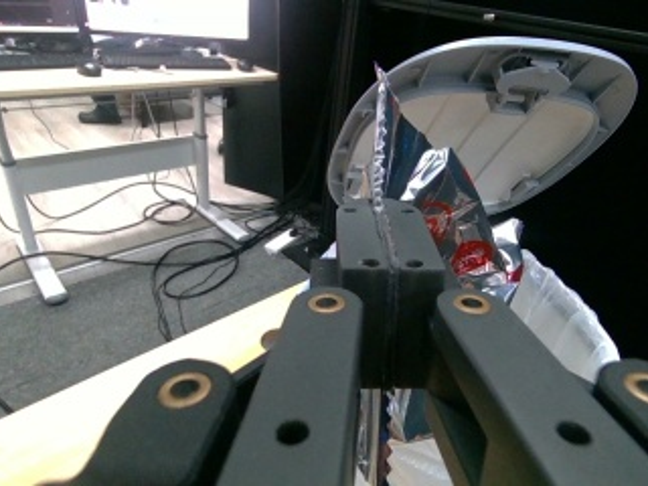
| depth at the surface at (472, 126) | 0.30m |
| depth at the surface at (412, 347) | 0.09m |
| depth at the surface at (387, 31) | 1.38m |
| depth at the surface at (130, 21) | 1.66m |
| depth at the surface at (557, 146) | 0.32m |
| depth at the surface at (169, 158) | 2.00m |
